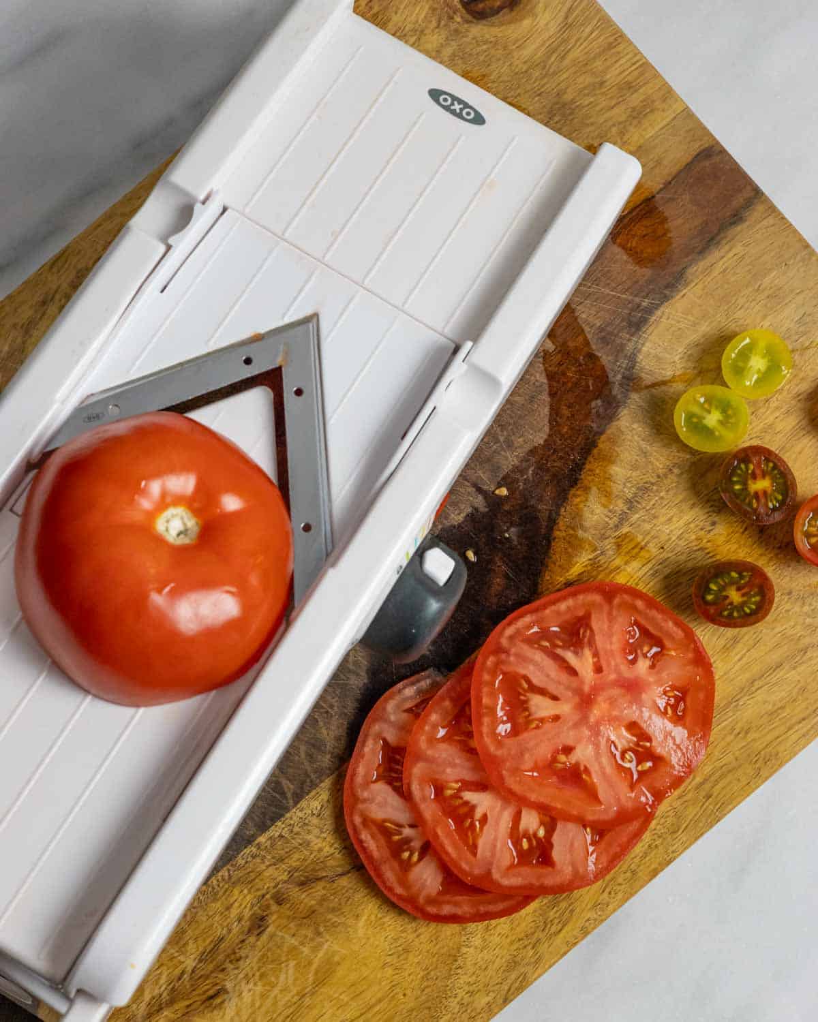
Planning a pinch grasp: is the dark cherry tomato half @ (733, 594) narrower than the 0.04 m finger gap? Reply YES or NO.
YES

width of the whole red tomato?
~0.077 m

Teleop here, how wide is the yellow cherry tomato half @ (711, 418) so I can set the jaws?
~0.022 m

Estimate the camera's range to the whole red tomato.
~0.422 m

